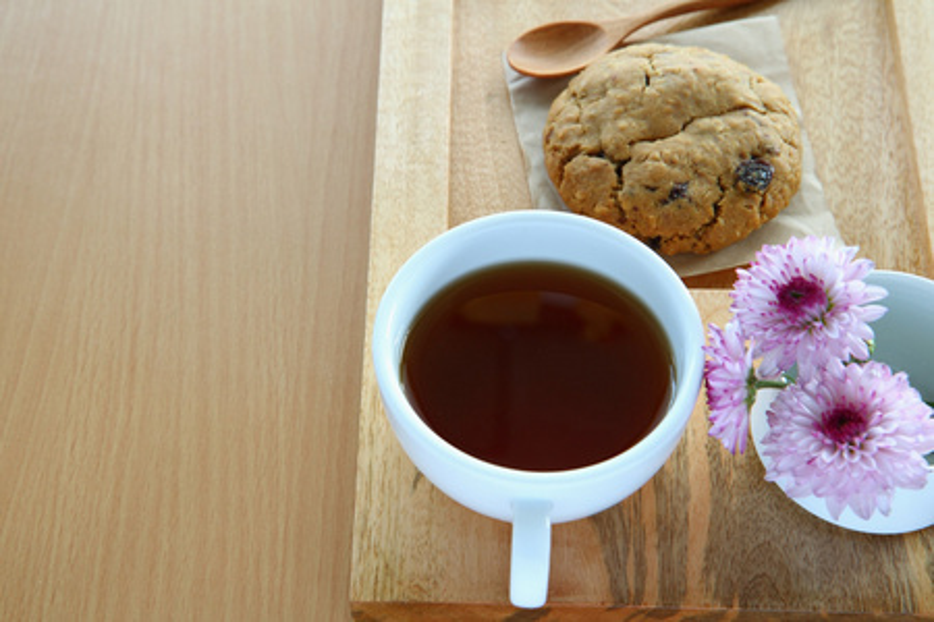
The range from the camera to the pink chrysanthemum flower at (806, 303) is three hundred ninety-seven millimetres.
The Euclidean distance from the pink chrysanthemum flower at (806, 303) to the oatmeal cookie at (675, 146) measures one hundred thirty-six millimetres.
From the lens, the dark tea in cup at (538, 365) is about four hundred fifty-one millimetres away.
